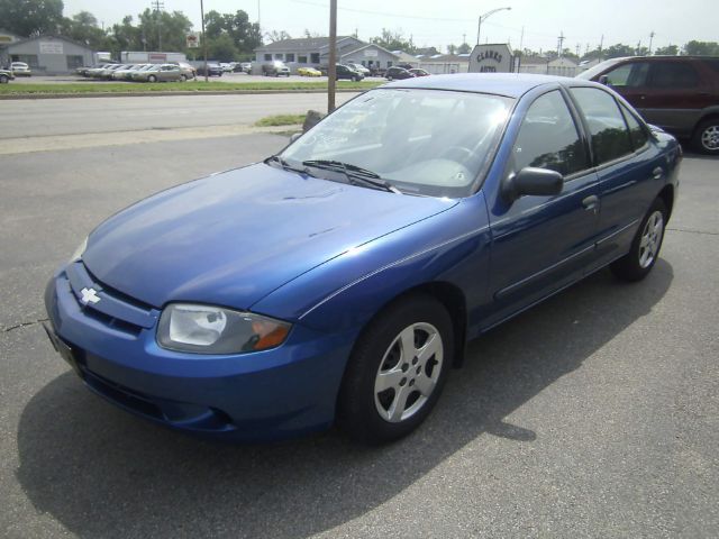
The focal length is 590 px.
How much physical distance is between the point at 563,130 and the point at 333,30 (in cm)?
809

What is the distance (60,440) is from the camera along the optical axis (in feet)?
8.74

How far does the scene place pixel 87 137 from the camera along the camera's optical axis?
39.9 ft

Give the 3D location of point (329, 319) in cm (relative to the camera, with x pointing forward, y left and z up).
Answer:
(224, 11, -19)

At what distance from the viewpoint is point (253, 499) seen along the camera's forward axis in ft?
7.71

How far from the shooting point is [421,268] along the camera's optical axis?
256 centimetres

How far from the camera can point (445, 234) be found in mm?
2697

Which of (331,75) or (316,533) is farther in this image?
(331,75)

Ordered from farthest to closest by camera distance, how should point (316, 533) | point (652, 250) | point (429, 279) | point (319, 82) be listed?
point (319, 82) → point (652, 250) → point (429, 279) → point (316, 533)

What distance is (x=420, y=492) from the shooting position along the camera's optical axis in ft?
7.88

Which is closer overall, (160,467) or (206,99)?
(160,467)

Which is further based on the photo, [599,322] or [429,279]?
[599,322]

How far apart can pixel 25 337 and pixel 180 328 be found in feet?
6.30

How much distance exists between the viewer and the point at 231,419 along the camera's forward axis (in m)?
2.20

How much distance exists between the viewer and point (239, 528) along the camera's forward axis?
220 cm

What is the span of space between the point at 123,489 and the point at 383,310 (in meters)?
1.27

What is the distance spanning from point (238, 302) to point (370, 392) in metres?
0.68

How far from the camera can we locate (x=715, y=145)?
11.3m

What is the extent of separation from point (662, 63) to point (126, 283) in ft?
39.6

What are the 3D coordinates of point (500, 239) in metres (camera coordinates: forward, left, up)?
(2.95, -0.70, 0.15)

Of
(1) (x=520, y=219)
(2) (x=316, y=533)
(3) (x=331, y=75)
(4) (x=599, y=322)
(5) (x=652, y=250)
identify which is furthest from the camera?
(3) (x=331, y=75)

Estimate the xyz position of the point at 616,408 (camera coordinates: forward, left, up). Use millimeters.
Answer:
(3020, -1305, -705)

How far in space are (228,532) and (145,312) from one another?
2.87ft
